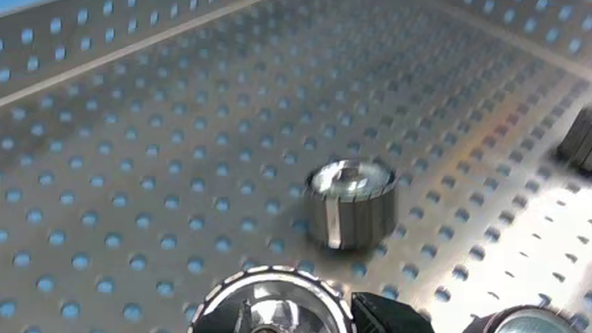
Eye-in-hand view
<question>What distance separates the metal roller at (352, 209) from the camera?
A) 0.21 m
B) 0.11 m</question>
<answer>A</answer>
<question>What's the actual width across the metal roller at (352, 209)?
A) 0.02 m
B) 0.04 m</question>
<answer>B</answer>
